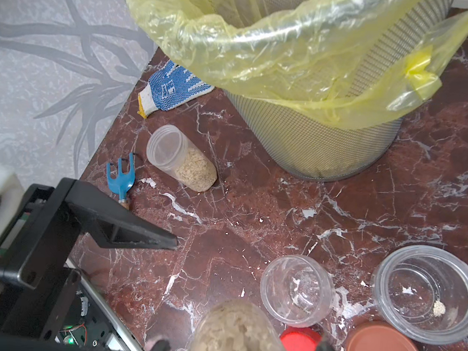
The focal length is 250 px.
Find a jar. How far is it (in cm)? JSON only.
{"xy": [174, 155], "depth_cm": 36.9}
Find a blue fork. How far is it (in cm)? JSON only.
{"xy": [120, 185], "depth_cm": 54.7}
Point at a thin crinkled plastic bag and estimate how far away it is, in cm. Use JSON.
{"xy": [284, 58], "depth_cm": 15.1}
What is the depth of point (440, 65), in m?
0.186
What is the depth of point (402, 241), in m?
0.336
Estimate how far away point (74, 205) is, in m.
0.177
